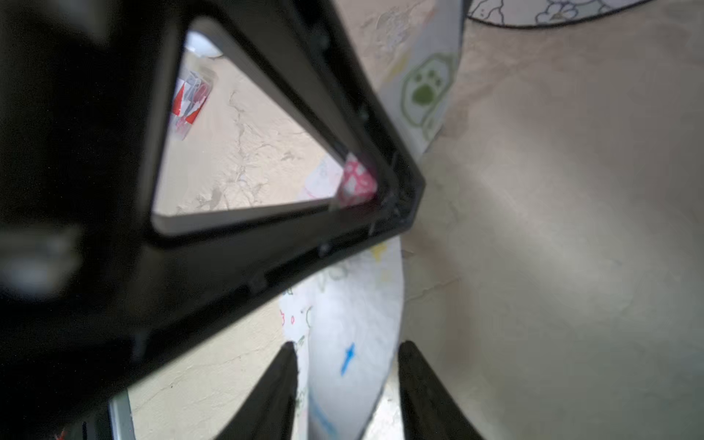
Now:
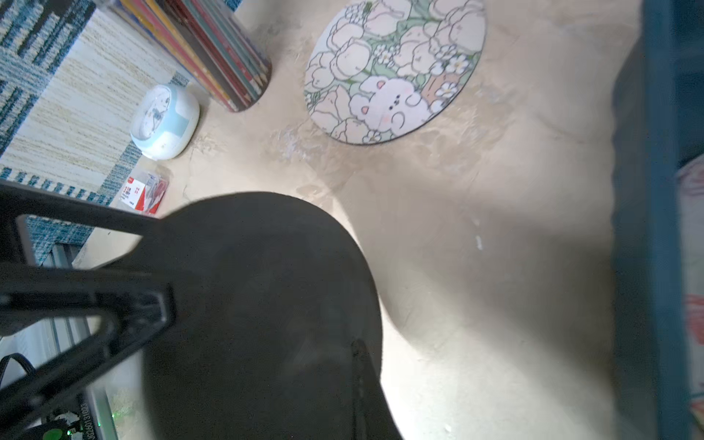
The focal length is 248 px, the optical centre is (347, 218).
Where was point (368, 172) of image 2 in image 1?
[541, 71]
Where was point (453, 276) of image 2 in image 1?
out of view
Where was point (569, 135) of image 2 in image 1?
out of view
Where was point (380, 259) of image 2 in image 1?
[562, 210]
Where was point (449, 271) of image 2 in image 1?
out of view
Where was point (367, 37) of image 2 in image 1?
out of view
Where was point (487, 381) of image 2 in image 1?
out of view
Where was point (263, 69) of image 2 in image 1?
out of view
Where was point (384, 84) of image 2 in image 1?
out of view
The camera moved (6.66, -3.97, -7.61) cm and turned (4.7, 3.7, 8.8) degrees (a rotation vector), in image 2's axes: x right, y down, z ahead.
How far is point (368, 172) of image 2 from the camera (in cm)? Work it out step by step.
Same point in image 1: (541, 71)
Lens distortion: small, but non-square pixels can throw off triangulation
Estimated depth ≈ 22.4 cm
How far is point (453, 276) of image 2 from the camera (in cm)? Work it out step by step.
Same point in image 1: out of view, so can't triangulate
Estimated depth ≈ 17.6 cm
